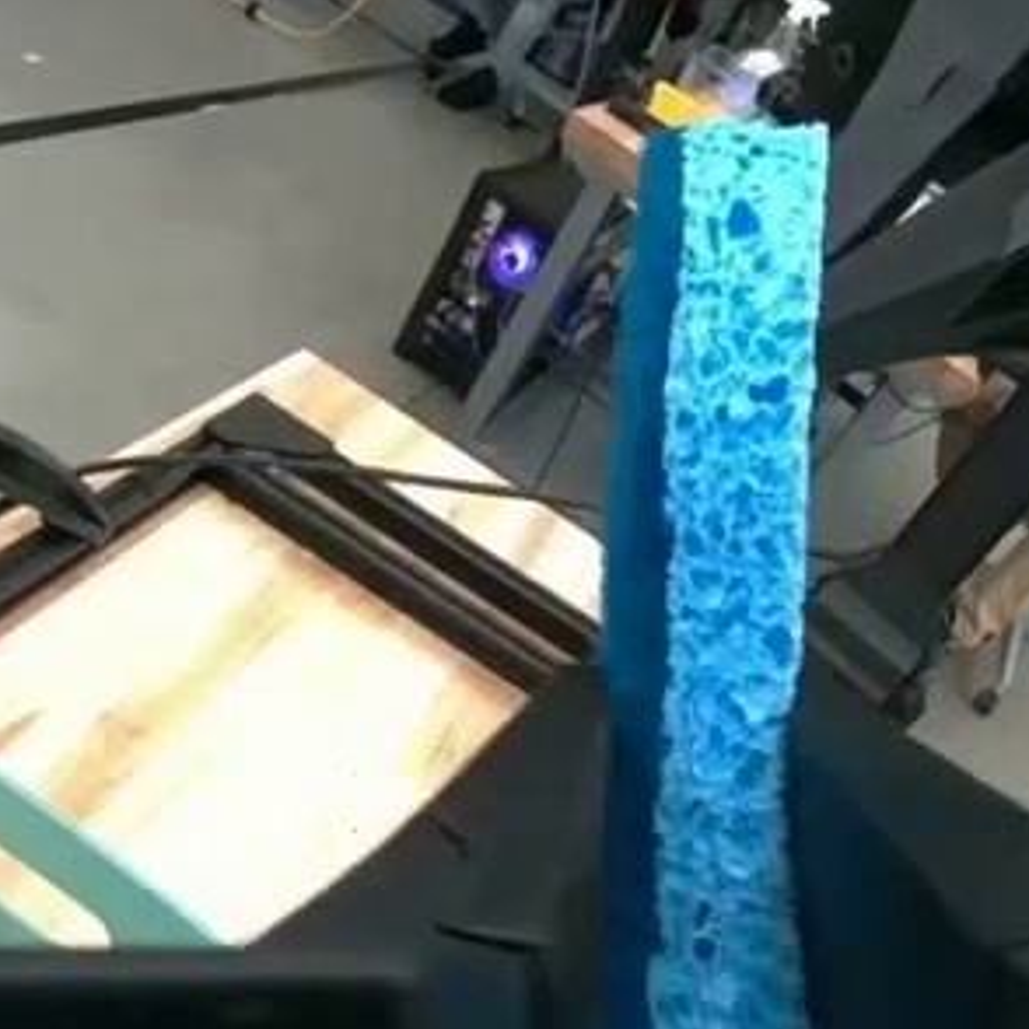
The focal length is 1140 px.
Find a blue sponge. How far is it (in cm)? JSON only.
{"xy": [701, 1023], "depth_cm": 8.9}
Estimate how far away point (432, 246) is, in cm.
344.7
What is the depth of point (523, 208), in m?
2.471
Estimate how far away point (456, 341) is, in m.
2.715
